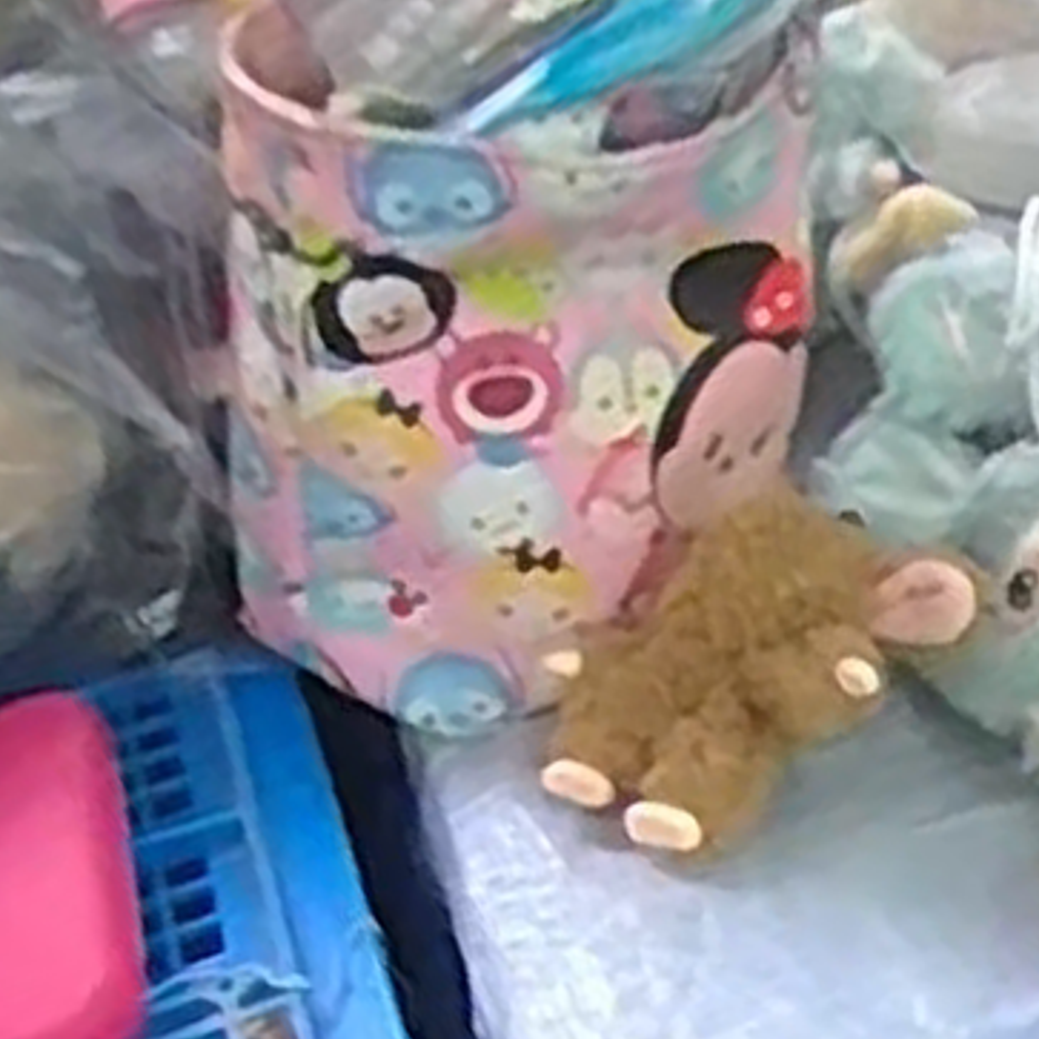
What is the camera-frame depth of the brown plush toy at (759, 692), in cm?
63.4
